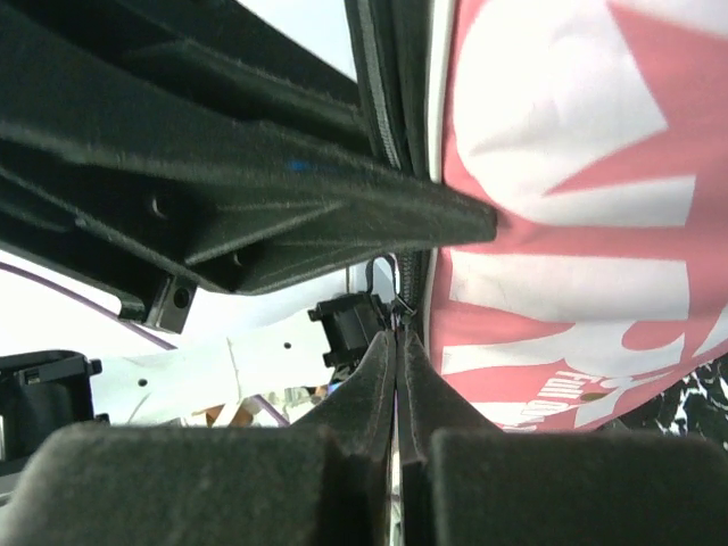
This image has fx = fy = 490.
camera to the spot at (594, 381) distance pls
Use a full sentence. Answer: The distance between the lens and the spot at (594, 381) is 7.3in.
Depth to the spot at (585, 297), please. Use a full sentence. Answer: From the viewpoint of this photo, the spot at (585, 297) is 5.4in away.
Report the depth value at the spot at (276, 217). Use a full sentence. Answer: The camera is separated from the spot at (276, 217) by 4.8in.
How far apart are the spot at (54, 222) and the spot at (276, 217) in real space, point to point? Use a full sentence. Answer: The vector from the spot at (54, 222) to the spot at (276, 217) has a length of 1.8in.
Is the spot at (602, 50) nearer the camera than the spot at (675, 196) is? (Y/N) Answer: Y
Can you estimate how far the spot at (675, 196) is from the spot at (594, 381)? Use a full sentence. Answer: Going straight from the spot at (594, 381) to the spot at (675, 196) covers 4.1in.
